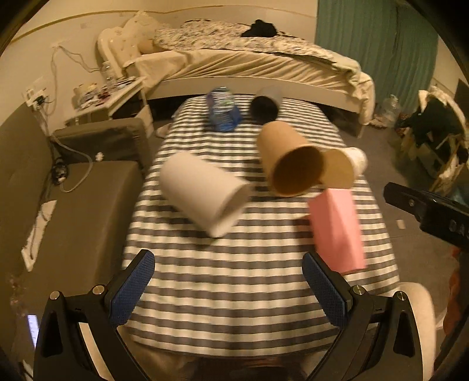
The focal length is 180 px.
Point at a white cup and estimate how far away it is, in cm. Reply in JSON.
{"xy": [202, 190], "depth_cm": 17.6}
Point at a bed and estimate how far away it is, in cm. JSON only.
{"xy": [249, 61], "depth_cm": 90.9}
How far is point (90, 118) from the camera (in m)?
0.657
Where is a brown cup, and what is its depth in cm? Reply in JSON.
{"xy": [290, 161], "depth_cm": 27.7}
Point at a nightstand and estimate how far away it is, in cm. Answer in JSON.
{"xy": [114, 96], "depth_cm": 69.9}
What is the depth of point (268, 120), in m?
0.358
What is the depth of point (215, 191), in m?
0.173
